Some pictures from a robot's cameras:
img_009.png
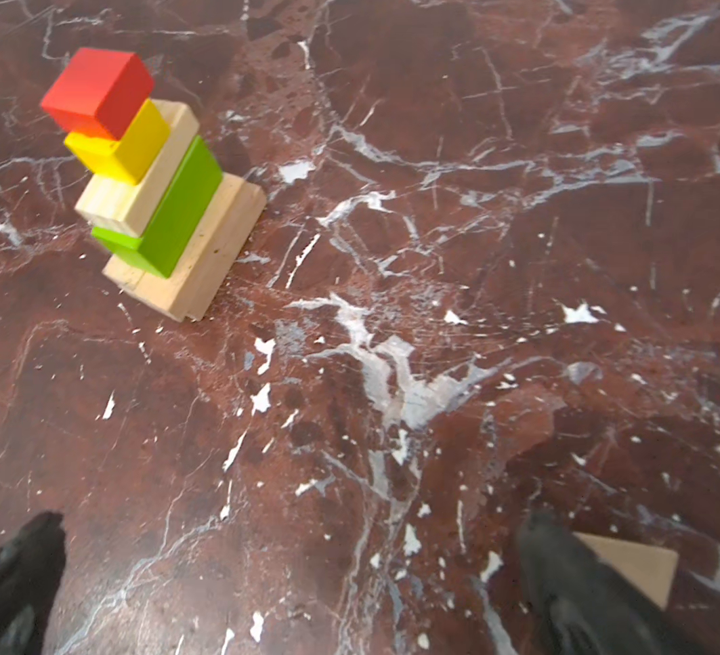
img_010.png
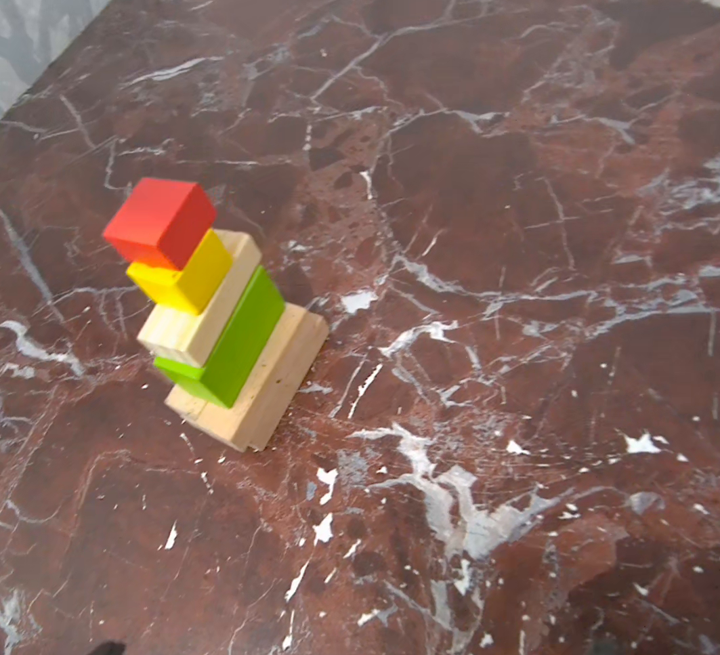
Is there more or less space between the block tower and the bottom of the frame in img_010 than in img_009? less
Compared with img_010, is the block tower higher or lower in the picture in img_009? higher
